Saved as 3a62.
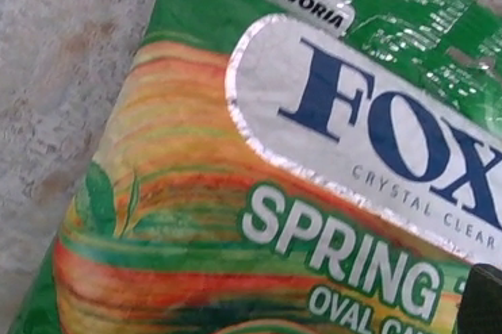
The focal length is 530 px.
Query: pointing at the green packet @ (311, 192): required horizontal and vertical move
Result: Needs 0.8 inches to the right and 0.5 inches up to point at the green packet @ (311, 192).
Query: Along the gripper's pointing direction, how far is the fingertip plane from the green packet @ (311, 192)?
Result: Something like 0.5 inches.
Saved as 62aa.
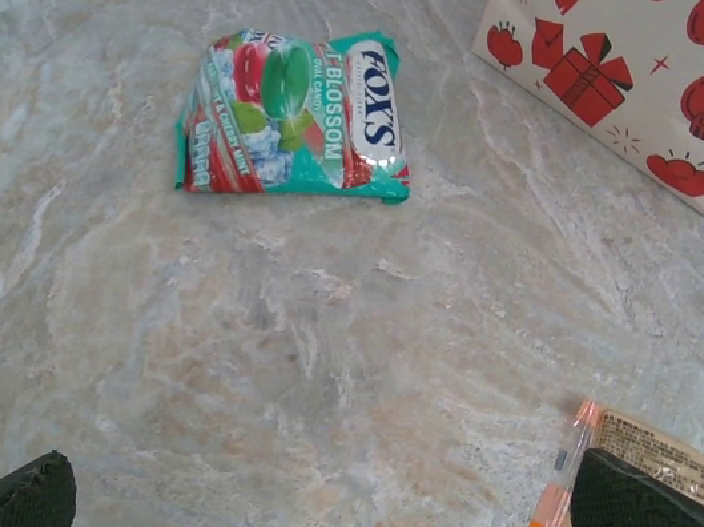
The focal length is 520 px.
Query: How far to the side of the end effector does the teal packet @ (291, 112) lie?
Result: 0.7 inches to the left or so.
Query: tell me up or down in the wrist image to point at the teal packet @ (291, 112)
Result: It's up.
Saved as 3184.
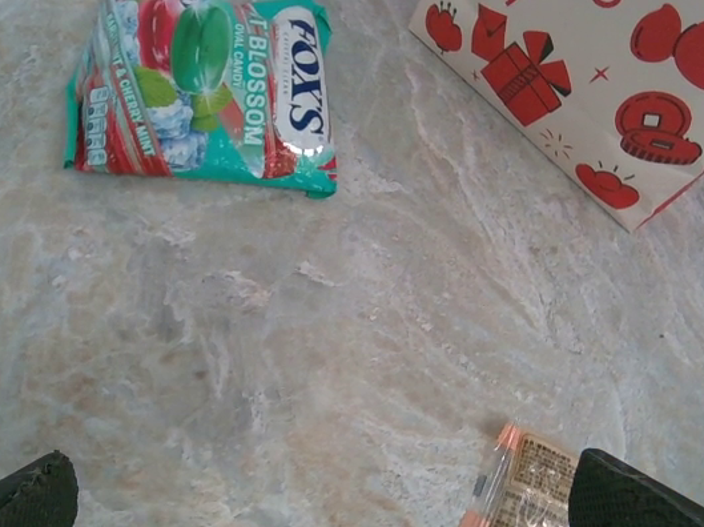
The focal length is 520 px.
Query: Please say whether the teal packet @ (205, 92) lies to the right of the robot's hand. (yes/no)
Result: no
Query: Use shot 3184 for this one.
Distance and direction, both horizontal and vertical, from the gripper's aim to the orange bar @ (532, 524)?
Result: Shift it 3.8 inches to the right and 4.9 inches down.
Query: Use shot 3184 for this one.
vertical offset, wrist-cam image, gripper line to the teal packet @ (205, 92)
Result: Just 1.7 inches up.
